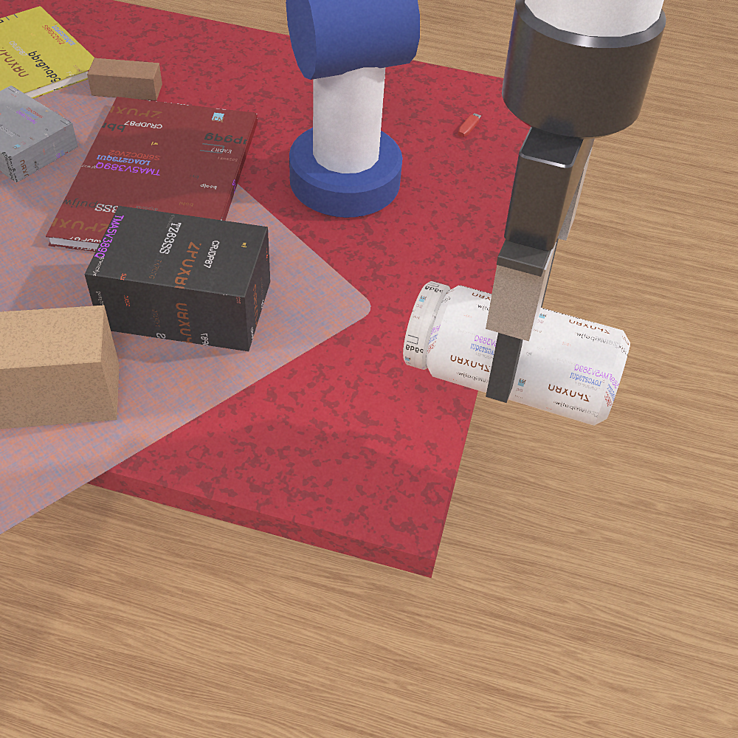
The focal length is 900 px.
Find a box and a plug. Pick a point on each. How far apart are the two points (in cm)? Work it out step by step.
Box: pixel (125, 79), depth ≈ 86.5 cm
Plug: pixel (468, 125), depth ≈ 87.3 cm
Difference across the image ≈ 33.4 cm
Depth difference = 87.3 − 86.5 = 0.8 cm
Straight-line distance = √(difference across the image² + depth difference²) = √(33.4² + 0.8²) = 33.4 cm
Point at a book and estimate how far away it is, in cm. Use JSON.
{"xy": [155, 167], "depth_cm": 80.2}
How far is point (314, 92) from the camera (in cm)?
73.9
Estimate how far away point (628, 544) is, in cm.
131.2
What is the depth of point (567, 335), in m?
0.528
